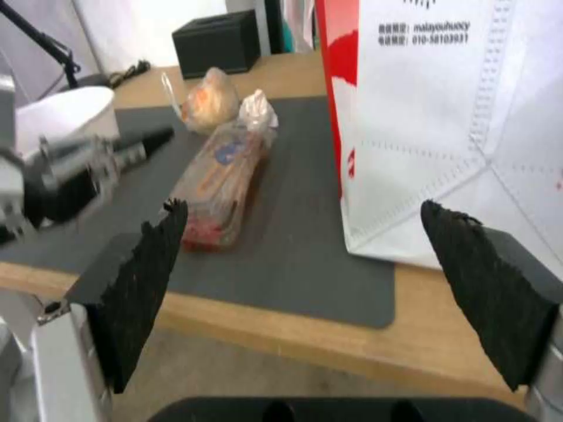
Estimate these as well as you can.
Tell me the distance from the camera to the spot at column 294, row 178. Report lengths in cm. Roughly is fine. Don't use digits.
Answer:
Forty centimetres.
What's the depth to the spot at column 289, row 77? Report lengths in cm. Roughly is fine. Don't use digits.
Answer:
Sixty-eight centimetres.
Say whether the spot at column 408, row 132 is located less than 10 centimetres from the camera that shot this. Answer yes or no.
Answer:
No.
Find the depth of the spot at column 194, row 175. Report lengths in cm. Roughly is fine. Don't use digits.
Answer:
Thirty-seven centimetres.
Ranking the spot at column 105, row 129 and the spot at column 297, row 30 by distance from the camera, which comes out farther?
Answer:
The spot at column 105, row 129.
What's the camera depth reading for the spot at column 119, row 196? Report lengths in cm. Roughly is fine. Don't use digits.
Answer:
Forty-five centimetres.
